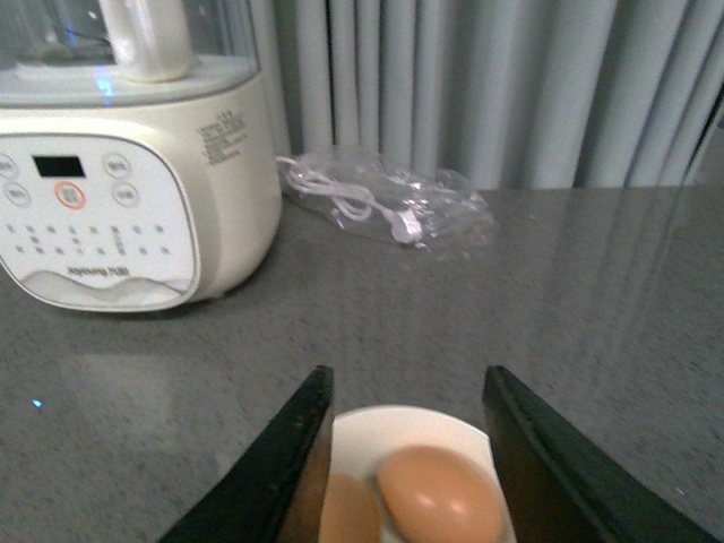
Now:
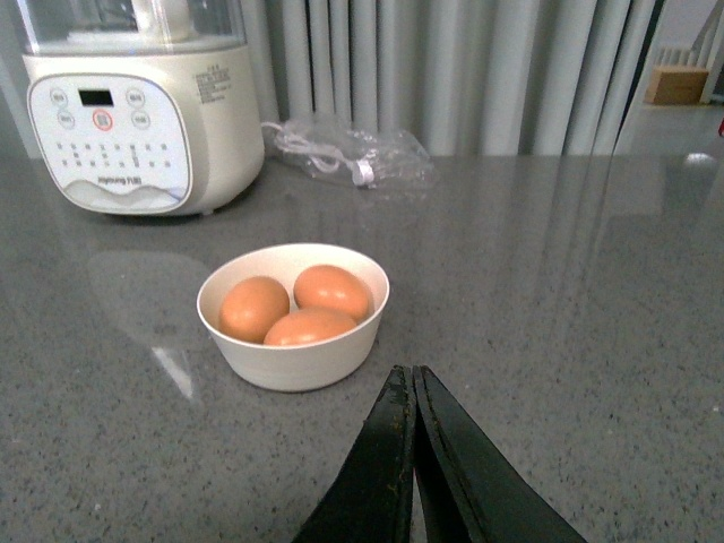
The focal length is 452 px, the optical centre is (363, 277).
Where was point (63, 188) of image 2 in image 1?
[20, 280]
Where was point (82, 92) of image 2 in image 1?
[38, 159]
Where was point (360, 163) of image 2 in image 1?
[405, 217]
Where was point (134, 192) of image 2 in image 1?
[119, 286]
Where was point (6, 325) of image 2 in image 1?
out of view
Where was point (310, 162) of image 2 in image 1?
[336, 209]
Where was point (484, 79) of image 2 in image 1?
[538, 99]
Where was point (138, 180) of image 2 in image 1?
[125, 271]
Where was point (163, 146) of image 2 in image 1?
[158, 228]
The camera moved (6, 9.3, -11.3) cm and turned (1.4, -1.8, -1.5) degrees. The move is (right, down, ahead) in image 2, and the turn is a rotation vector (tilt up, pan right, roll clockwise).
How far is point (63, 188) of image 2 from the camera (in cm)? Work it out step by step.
Same point in image 1: (20, 280)
Lens distortion: small
Corrected for the turn = (20, 280) rotated by (-1.4, 1.8, 1.5) degrees = (42, 282)
Shift in y = 282 − 188 = 94 px
Pixels from centre = 282 − 277 = 5 px
Depth = (focal length × move down − pixels from centre × move ahead) ÷ shift = (452 × 9.3 − 5 × (-11.3)) ÷ 94 = (4203.6 − (-56.5)) ÷ 94 = 4260.1 ÷ 94 = 45.3 cm
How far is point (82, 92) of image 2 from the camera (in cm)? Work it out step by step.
Same point in image 1: (38, 159)
Lens distortion: small
Corrected for the turn = (38, 159) rotated by (-1.4, 1.8, 1.5) degrees = (64, 165)
Shift in y = 165 − 92 = 73 px
Pixels from centre = 165 − 277 = -112 px
Depth = (focal length × move down − pixels from centre × move ahead) ÷ shift = (452 × 9.3 − (-112) × (-11.3)) ÷ 73 = (4203.6 − 1265.6) ÷ 73 = 2938 ÷ 73 = 40.2 cm
